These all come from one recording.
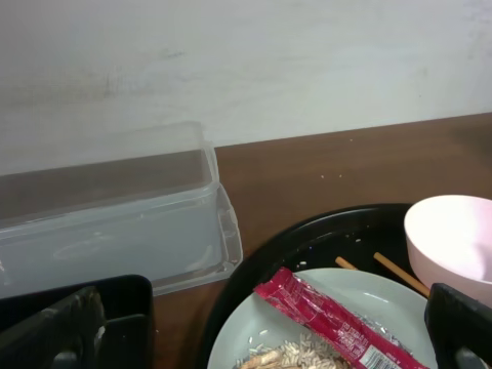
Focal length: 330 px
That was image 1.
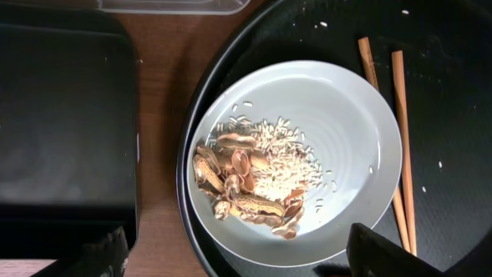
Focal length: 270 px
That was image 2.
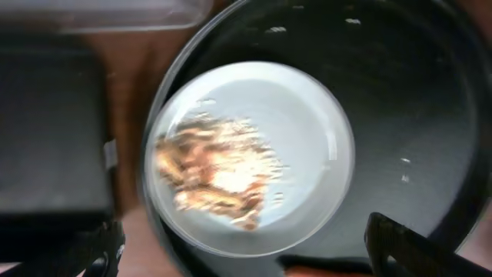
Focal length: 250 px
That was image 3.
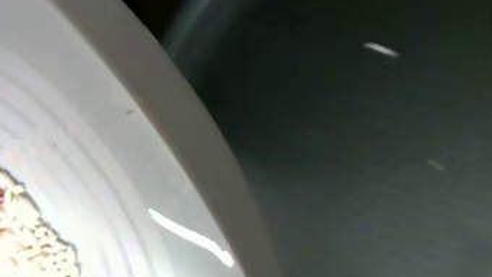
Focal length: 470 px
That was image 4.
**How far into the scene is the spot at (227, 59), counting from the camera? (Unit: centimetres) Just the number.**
20.8

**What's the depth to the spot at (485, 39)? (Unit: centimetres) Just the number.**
17.3

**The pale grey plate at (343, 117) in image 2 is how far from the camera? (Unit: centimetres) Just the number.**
24.5

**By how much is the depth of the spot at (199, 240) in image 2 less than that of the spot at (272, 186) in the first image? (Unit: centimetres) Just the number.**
24.1

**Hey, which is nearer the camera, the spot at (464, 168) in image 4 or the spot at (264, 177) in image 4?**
spot at (464, 168) in image 4

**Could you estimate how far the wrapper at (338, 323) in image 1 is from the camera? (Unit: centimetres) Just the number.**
25.1

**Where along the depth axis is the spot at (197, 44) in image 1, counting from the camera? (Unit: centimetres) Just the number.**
54.4

